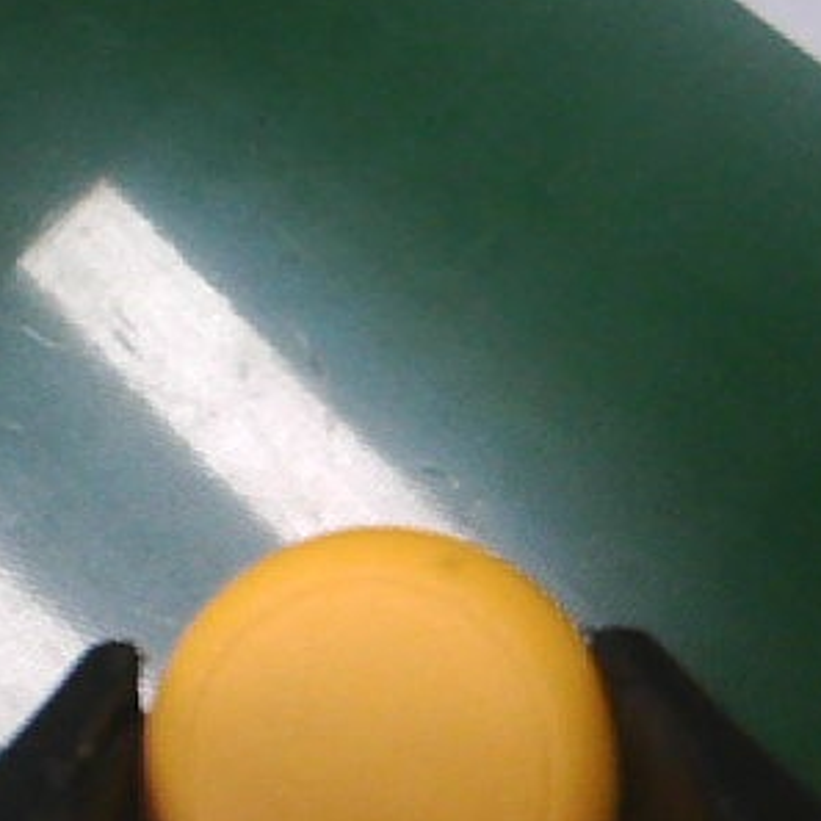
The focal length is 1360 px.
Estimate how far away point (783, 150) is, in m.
0.193
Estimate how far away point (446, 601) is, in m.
0.103
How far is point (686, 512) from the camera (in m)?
0.181
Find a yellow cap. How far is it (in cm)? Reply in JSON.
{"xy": [380, 756], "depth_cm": 9.8}
